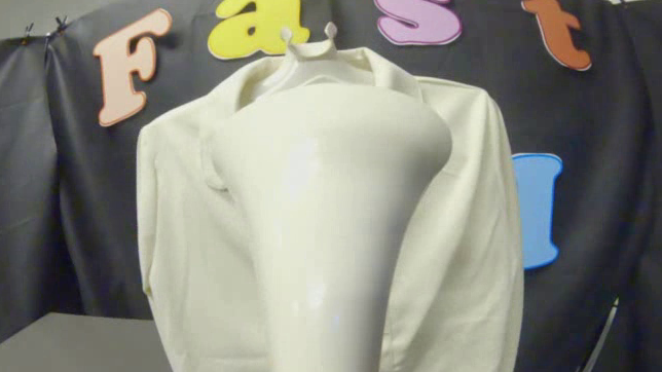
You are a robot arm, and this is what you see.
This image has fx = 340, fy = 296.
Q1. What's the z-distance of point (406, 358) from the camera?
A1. About 291 millimeters

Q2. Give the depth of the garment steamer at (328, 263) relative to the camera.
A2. About 90 millimeters

